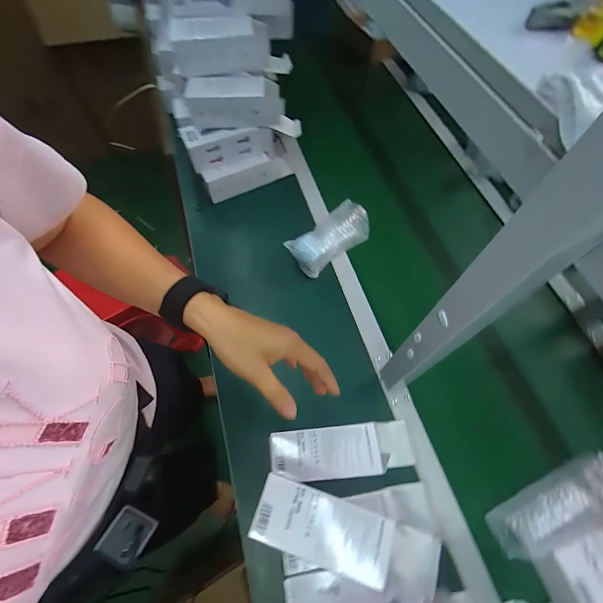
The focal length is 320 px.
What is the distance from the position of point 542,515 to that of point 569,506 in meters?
0.050

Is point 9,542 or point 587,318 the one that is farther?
point 587,318

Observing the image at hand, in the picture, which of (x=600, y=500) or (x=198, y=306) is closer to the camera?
(x=198, y=306)

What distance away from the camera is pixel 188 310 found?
31.5 centimetres

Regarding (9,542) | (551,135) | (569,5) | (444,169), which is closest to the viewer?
(9,542)

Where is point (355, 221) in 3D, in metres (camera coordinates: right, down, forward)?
(0.121, -0.177, 0.713)

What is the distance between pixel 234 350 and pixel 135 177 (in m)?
1.540

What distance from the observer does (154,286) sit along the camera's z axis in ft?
1.095

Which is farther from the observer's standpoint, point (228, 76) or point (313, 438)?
point (228, 76)

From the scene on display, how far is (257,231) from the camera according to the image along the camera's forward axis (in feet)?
2.684

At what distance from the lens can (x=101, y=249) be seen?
0.329 metres

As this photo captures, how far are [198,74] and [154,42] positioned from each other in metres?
0.313

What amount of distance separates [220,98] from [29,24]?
1.174 m

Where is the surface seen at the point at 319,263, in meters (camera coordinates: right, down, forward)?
(0.038, -0.081, 0.684)

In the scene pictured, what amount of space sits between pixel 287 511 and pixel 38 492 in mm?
286

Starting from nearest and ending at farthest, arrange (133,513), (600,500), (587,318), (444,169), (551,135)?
(551,135) < (133,513) < (600,500) < (587,318) < (444,169)

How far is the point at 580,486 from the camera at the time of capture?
0.469 metres

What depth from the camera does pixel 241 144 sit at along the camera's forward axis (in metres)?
0.724

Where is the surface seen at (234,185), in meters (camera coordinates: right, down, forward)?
(-0.165, -0.286, 0.790)

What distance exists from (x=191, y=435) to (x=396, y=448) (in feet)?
3.104

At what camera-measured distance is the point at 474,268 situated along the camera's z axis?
0.291 meters

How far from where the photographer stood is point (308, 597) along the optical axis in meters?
0.409

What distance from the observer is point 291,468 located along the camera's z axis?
475mm
